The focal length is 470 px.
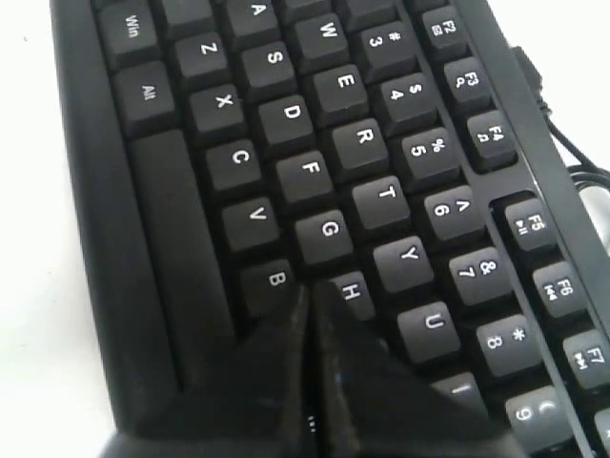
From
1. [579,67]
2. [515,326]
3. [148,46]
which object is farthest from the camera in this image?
[579,67]

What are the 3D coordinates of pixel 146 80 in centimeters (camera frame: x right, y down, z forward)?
(-4.9, -4.0, 14.5)

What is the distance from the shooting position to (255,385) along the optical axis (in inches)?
2.69

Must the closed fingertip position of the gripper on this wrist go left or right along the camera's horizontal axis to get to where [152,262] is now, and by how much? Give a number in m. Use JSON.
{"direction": "left", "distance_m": 0.045}

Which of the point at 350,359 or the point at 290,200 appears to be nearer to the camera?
the point at 350,359

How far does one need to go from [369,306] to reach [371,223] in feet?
0.08

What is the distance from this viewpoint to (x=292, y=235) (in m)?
0.13

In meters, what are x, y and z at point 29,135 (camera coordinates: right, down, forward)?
(-0.094, -0.025, 0.161)

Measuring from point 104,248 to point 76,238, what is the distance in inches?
0.86

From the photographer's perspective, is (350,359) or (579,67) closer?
(350,359)

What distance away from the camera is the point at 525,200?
135 millimetres

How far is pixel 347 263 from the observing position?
13.2 centimetres

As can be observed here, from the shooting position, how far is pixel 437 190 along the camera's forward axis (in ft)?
0.45

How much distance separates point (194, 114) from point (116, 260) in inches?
1.92

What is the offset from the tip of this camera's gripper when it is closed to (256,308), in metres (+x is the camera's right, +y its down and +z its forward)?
(-0.015, -0.007, 0.008)

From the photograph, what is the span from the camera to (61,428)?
0.14m

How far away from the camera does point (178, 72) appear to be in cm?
14.6

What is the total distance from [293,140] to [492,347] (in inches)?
3.11

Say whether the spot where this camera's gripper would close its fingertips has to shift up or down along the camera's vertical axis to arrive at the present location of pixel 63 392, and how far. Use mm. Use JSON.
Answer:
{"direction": "down", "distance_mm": 21}

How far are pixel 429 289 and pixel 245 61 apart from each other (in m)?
0.09

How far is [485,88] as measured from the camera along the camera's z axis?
14.3 cm

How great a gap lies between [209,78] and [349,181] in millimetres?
54

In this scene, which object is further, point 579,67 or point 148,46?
point 579,67

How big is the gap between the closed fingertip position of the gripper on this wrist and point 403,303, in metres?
0.03

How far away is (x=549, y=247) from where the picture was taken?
0.13 meters

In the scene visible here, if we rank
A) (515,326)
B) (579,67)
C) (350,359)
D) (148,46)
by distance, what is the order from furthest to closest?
1. (579,67)
2. (148,46)
3. (515,326)
4. (350,359)

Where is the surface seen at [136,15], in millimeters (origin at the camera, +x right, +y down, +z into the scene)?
(-54, -62, 151)
